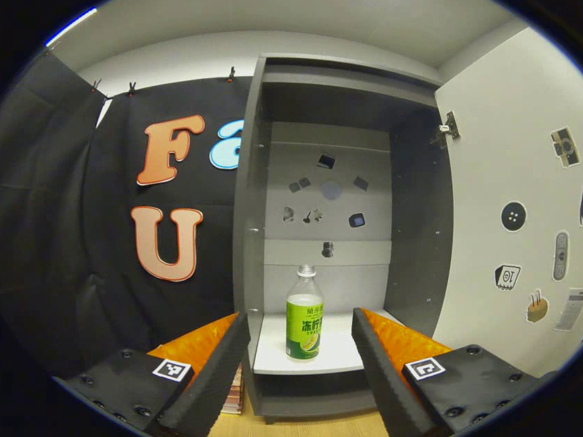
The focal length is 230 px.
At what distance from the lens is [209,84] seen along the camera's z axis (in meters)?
0.791

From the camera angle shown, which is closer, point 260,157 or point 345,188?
point 260,157

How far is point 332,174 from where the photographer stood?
23.62 inches

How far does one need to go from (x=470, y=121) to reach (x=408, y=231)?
33.6 cm

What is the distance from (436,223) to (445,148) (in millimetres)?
179

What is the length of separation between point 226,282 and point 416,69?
2.035 meters

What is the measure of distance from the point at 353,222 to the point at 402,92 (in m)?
0.399

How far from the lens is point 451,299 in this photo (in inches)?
11.87

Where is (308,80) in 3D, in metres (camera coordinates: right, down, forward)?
(0.028, -0.288, 0.333)

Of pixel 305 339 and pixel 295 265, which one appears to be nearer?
pixel 305 339

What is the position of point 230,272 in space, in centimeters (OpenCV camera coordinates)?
(-21.0, 21.2, 72.0)

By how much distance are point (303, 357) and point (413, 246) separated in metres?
0.373

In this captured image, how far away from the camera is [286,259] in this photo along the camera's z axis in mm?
572

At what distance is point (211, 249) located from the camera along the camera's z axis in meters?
0.728

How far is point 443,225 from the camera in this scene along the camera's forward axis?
0.361 metres

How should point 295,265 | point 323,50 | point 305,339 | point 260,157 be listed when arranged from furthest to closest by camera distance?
point 323,50
point 295,265
point 260,157
point 305,339

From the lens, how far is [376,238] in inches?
23.16

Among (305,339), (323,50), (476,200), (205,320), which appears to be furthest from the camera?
(323,50)

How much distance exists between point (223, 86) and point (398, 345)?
1087mm

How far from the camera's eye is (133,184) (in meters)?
0.746

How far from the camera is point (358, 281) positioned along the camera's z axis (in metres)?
0.577

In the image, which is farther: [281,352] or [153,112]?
[153,112]

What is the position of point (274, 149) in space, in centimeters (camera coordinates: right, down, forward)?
(-4.8, -22.3, 59.8)
